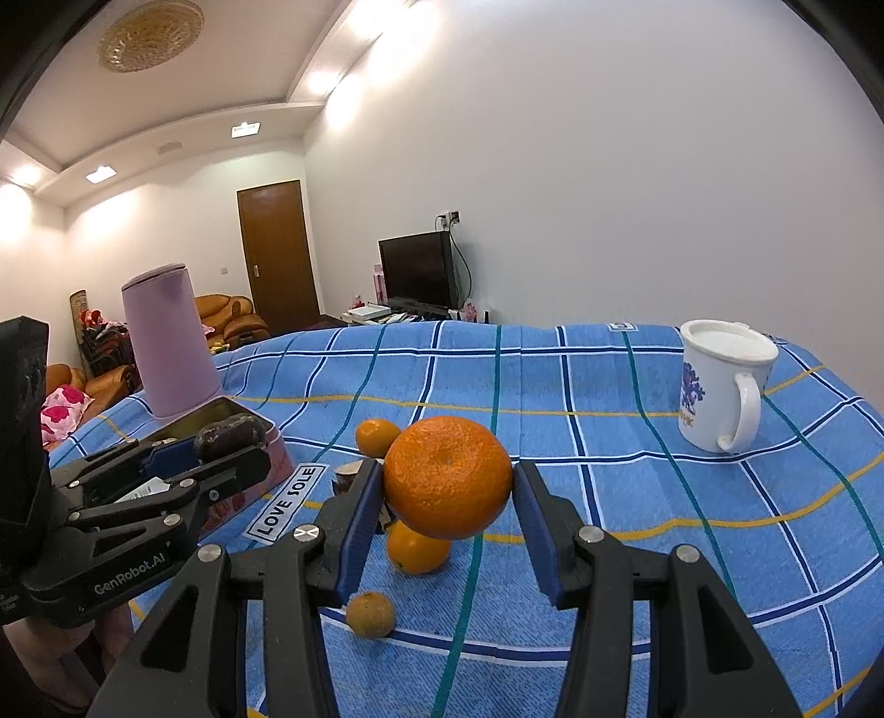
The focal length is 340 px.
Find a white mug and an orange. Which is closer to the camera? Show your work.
White mug: at (729, 360), depth ~ 19.1 cm
Orange: at (446, 467), depth ~ 10.9 cm
Depths: 10.9 < 19.1
Closer: orange
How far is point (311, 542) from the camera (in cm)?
7.2
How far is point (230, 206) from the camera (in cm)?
325.9
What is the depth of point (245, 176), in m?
3.236
